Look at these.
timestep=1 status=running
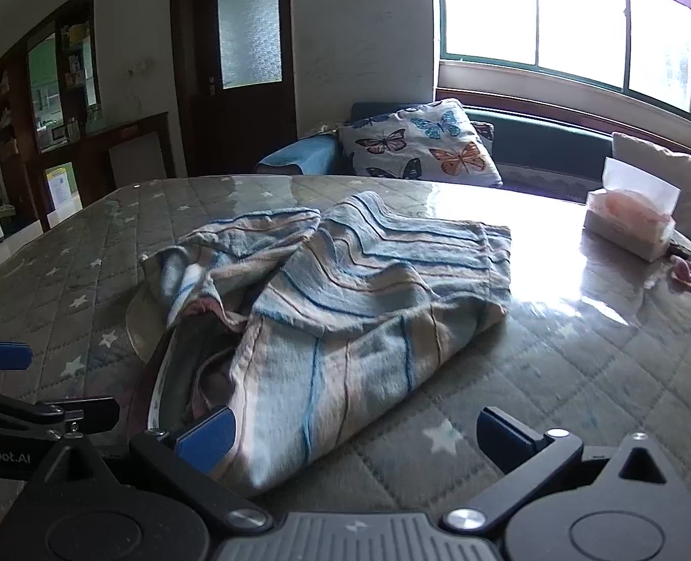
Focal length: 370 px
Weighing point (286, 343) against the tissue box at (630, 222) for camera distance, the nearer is point (286, 343).
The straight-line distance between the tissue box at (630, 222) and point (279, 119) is 2.2 m.
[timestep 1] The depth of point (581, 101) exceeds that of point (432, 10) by 0.4 m.
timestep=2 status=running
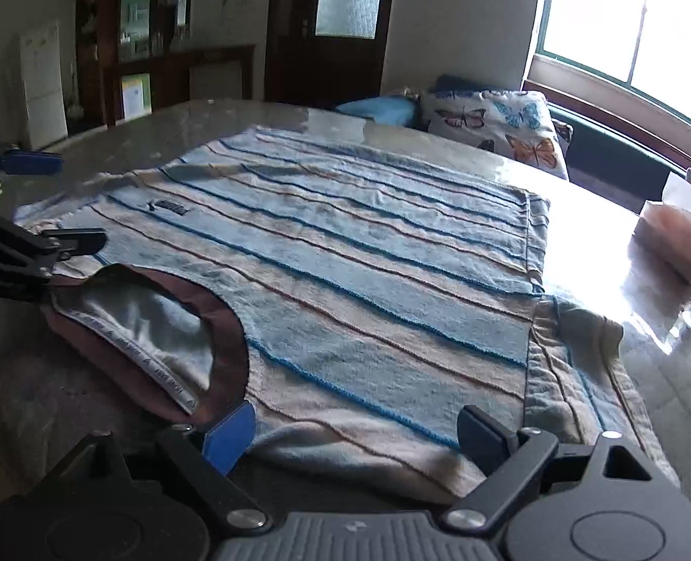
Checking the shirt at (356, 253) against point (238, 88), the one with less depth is the shirt at (356, 253).
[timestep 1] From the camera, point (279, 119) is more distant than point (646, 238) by 1.8 m.
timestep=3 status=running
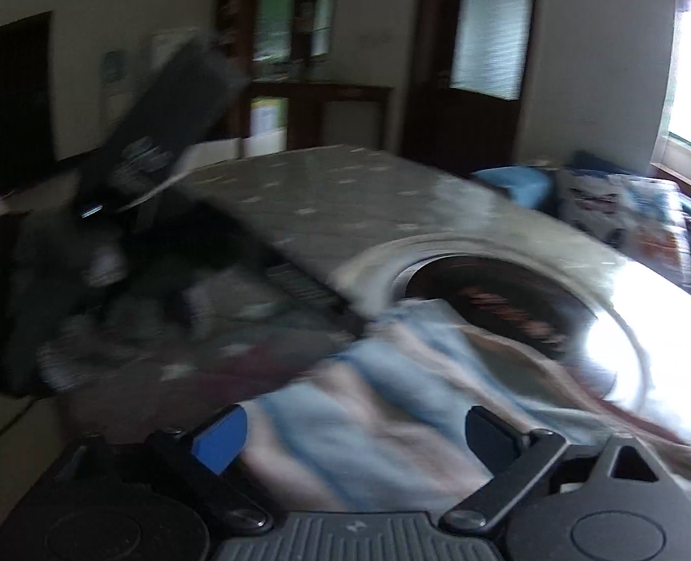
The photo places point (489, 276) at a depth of 0.4 m.
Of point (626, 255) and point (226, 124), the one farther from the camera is point (226, 124).
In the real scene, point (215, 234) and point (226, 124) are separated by 4.4 m, point to point.
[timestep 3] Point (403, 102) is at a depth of 2.3 m.
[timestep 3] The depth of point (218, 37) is 3.6 m.
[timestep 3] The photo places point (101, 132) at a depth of 3.4 m.
